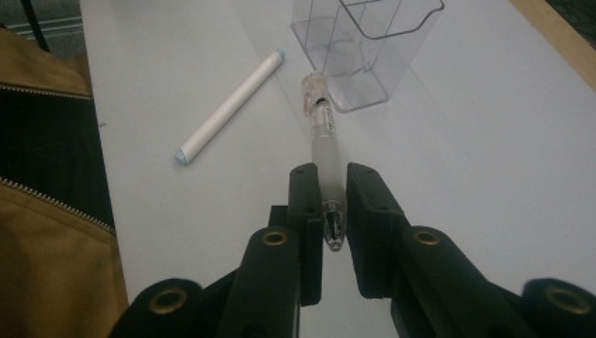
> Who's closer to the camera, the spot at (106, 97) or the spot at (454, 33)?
Going with the spot at (106, 97).
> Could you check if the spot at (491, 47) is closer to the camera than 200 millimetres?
No.
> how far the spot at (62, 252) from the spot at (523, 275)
Somewhere around 344 millimetres.
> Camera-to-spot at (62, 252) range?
Its depth is about 212 millimetres.
